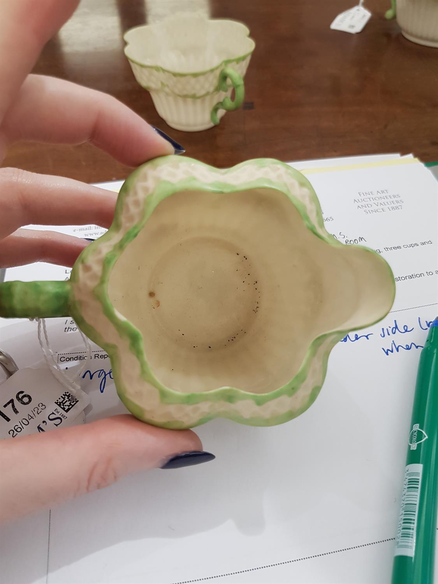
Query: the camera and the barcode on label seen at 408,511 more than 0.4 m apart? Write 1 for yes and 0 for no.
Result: 0
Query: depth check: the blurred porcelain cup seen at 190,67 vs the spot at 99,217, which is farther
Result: the blurred porcelain cup seen at 190,67
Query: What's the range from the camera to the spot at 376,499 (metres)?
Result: 0.224 m
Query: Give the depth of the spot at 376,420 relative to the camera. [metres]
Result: 0.241 m
